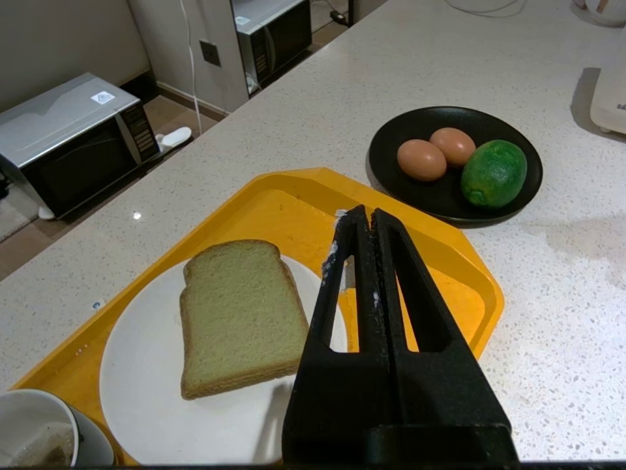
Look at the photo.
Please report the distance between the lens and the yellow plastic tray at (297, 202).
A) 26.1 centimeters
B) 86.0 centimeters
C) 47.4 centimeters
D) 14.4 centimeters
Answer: C) 47.4 centimeters
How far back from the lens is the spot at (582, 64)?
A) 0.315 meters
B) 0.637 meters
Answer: B) 0.637 meters
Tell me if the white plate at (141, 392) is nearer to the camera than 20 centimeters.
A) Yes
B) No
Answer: B) No
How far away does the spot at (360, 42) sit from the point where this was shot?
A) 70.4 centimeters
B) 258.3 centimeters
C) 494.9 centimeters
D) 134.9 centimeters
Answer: A) 70.4 centimeters
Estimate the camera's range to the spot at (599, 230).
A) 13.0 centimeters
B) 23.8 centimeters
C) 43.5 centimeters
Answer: C) 43.5 centimeters
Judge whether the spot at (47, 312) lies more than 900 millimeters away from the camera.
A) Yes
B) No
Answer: B) No
